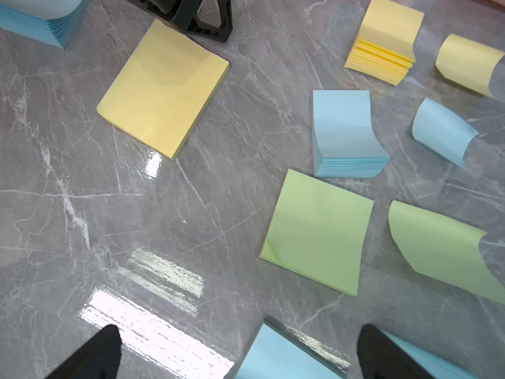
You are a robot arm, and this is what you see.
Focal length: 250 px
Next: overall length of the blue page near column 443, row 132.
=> 0.052 m.
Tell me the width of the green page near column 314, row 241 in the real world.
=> 0.077 m.
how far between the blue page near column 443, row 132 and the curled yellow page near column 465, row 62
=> 0.073 m.
